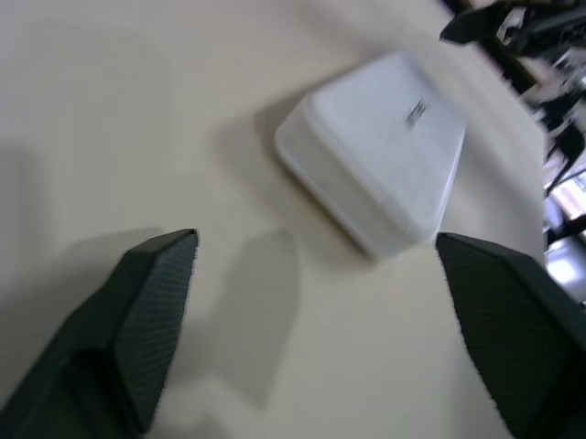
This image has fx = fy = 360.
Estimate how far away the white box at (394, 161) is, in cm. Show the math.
Physical span: about 7.5 cm
Endpoints: (324, 86), (443, 213)
Apparent span = sqrt((443 - 324)^2 + (213 - 86)^2) = 174 px
Depth = focal length * physical span / apparent span = 360 * 7.5 / 174 = 15.5 cm
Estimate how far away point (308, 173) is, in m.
0.150
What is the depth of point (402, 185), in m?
0.149
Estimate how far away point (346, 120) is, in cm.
14.8
